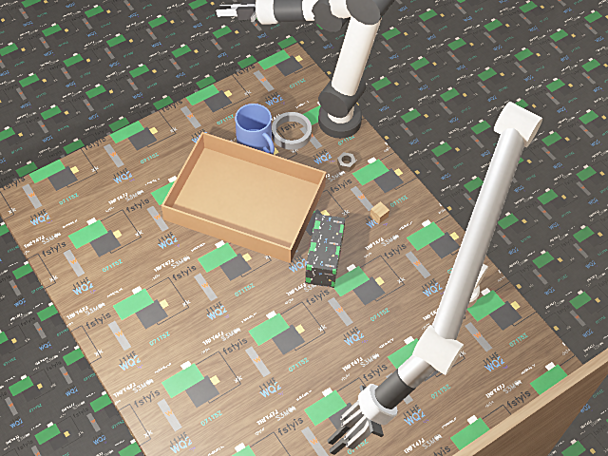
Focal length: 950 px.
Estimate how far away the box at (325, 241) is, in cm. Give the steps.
Real size ≈ 15.3 cm
Edge pixels: (318, 285), (330, 216)
Size in the image = √((330 - 318)² + (285 - 216)²) = 70 px
Depth = focal length · real size / size in the image = 950 · 15.3 / 70 = 207.6 cm
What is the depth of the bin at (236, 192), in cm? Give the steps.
Real size ≈ 32.0 cm
Edge pixels: (179, 173), (309, 218)
Size in the image = √((309 - 179)² + (218 - 173)²) = 138 px
Depth = focal length · real size / size in the image = 950 · 32.0 / 138 = 220.3 cm
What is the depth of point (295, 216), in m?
2.165
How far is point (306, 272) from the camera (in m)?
2.033
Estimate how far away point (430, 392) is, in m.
1.950
